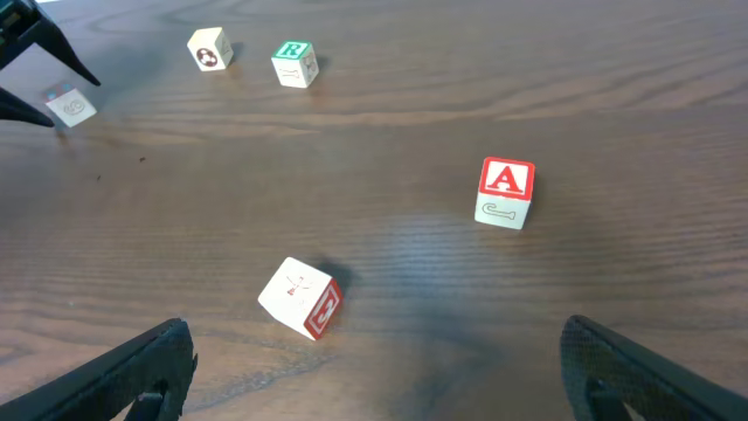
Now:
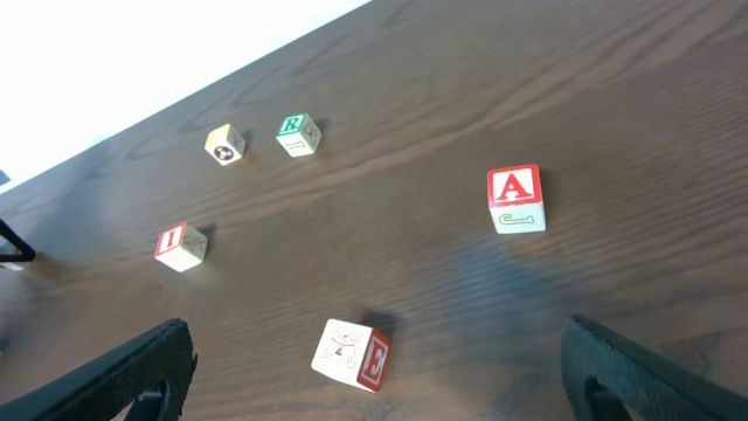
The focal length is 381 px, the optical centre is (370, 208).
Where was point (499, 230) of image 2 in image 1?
[477, 218]
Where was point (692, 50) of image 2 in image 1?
[695, 105]
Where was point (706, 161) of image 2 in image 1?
[679, 208]
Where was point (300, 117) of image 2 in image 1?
[303, 46]
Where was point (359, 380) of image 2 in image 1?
[305, 325]
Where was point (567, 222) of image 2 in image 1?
[543, 228]
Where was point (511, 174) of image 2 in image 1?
[507, 167]
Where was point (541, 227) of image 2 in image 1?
[518, 226]
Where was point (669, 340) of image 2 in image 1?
hidden
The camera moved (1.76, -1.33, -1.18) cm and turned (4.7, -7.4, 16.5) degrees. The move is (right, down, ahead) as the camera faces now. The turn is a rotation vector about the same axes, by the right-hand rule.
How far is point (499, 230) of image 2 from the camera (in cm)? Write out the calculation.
Same point in image 1: (477, 218)
Lens distortion: small
With the camera's turn undone = (477, 218) rotated by (-4.7, 7.4, -16.5) degrees = (535, 211)
Shift in x = 535 - 499 = 36 px
Pixels from centre = 535 - 370 = 165 px
Depth = (focal length × move right - pixels from centre × move ahead) / shift = (381 × 1.76 - 165 × (-1.18)) / 36 = (670.56 - (-194.7)) / 36 = 865.26 / 36 = 24.0 cm
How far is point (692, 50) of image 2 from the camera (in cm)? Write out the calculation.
Same point in image 1: (695, 105)
Lens distortion: small
With the camera's turn undone = (695, 105) rotated by (-4.7, 7.4, -16.5) degrees = (733, 24)
Shift in x = 733 - 692 = 41 px
Pixels from centre = 733 - 370 = 363 px
Depth = (focal length × move right - pixels from centre × move ahead) / shift = (381 × 1.76 - 363 × (-1.18)) / 41 = (670.56 - (-428.34)) / 41 = 1098.9 / 41 = 26.8 cm
